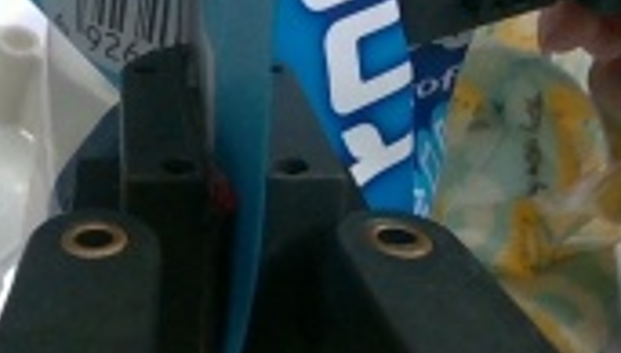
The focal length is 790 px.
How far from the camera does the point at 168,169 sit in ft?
0.270

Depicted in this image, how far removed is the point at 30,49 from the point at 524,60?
0.165 meters

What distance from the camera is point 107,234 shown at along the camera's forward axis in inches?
2.89

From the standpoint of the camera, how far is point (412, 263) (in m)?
0.075

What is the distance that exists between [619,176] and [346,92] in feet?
0.566

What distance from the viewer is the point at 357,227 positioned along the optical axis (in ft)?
0.257

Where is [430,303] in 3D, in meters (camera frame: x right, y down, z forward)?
(0.009, 0.010, 0.070)

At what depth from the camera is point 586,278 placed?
33.8 centimetres

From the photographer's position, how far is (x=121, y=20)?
0.137 metres

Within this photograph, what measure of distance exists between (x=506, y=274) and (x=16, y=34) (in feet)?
0.657

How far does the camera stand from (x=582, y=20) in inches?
7.97

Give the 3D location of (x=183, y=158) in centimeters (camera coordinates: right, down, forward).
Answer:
(-1.4, -0.2, 8.3)

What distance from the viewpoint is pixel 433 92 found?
0.552ft

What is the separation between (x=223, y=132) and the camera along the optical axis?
0.084 meters

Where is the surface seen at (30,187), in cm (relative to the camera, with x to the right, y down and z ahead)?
(-10.0, 0.5, 27.1)
